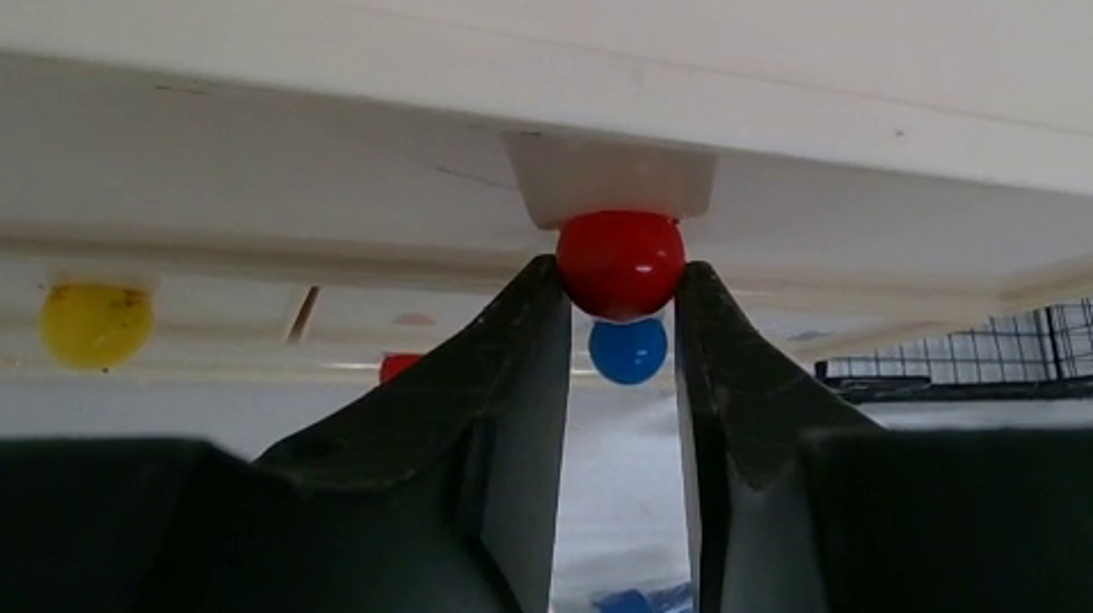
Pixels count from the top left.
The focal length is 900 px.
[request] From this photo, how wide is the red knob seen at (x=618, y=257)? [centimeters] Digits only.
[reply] 1.8
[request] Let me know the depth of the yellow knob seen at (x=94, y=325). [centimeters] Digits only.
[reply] 16.7
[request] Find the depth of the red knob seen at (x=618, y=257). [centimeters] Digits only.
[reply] 12.6
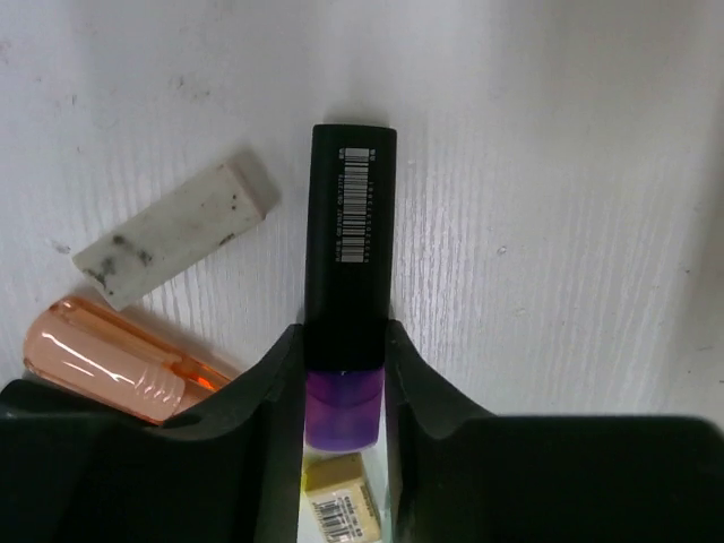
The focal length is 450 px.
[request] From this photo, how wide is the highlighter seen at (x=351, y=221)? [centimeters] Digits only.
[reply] 2.5
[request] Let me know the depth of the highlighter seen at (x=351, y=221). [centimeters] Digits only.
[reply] 12.8
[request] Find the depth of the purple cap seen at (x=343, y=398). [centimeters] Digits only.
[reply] 14.0
